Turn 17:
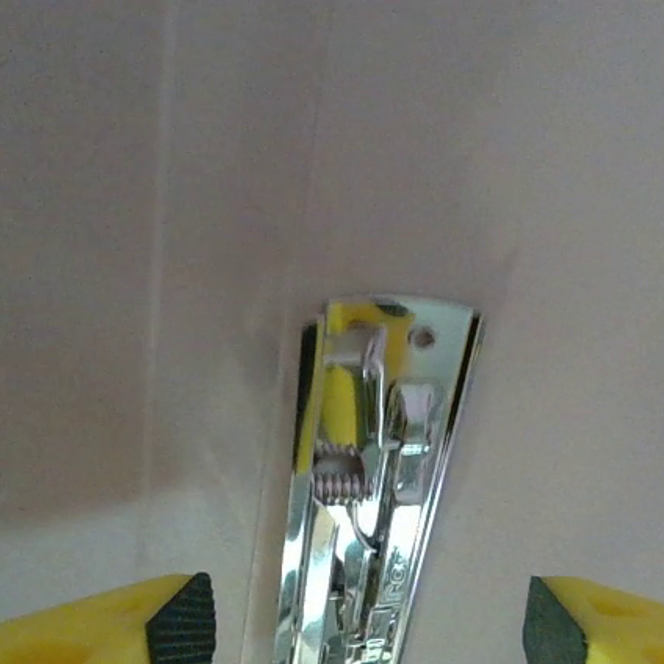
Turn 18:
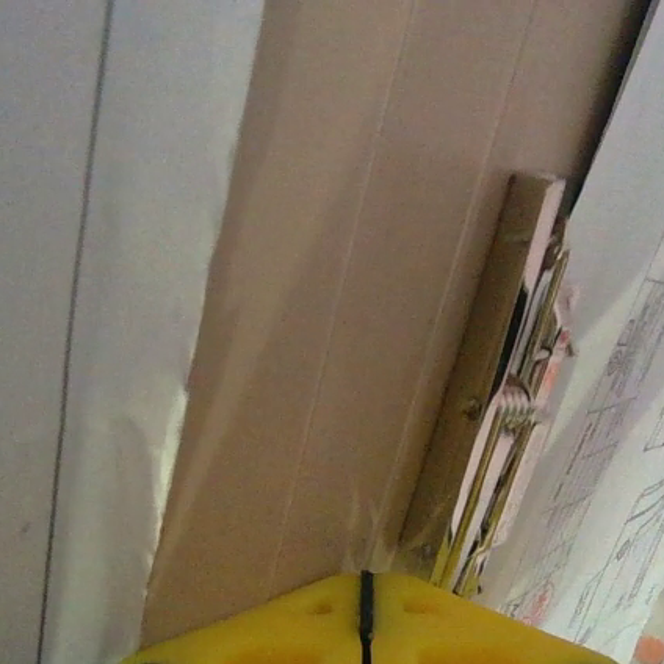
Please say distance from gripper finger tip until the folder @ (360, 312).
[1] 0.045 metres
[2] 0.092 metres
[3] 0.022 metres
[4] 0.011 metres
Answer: 1
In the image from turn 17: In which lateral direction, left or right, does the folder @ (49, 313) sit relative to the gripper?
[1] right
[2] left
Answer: 2
